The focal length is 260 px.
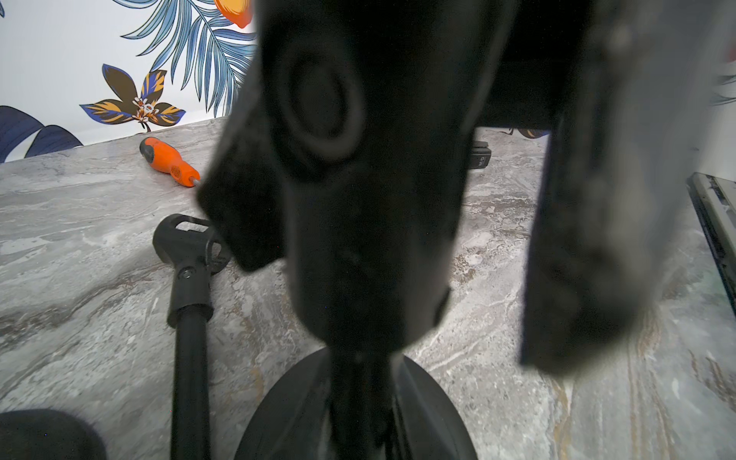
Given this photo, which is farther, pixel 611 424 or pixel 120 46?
pixel 120 46

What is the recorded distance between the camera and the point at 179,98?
45.9 cm

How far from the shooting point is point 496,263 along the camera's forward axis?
0.23 metres

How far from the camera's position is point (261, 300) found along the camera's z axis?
0.625 feet

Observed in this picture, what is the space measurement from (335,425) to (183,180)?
313 mm

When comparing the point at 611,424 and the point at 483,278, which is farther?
the point at 483,278

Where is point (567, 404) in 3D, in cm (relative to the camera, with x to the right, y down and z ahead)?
(12.0, 10.2, 15.0)

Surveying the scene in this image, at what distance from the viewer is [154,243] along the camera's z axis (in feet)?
0.62

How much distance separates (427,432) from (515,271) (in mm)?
209

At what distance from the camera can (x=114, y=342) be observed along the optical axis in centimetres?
16.2

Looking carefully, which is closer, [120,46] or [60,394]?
[60,394]

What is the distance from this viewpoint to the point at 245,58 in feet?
1.66

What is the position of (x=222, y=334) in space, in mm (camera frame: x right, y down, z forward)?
(-93, 72, 170)

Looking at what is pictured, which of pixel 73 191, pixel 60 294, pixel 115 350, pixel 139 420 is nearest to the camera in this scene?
pixel 139 420

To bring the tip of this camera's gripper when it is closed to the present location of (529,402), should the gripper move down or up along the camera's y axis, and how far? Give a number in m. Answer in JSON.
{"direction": "down", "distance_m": 0.051}

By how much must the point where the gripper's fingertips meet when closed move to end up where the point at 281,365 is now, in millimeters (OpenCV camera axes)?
(-49, 34, 61)

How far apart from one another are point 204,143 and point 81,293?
26.9cm

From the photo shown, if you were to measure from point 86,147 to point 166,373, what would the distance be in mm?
394

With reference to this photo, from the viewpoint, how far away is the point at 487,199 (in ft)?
1.05

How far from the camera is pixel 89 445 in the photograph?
0.384 feet

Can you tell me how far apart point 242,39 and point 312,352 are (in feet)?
1.79

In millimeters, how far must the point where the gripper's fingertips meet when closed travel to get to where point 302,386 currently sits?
47

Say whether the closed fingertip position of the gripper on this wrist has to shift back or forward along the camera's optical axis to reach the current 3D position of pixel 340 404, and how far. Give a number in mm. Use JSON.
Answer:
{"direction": "back", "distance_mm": 30}

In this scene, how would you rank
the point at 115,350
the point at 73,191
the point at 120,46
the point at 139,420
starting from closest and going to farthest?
the point at 139,420, the point at 115,350, the point at 73,191, the point at 120,46

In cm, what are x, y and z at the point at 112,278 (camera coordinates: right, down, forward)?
(-19.4, 4.5, 19.9)

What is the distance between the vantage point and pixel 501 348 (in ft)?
0.57

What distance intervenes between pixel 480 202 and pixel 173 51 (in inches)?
20.76
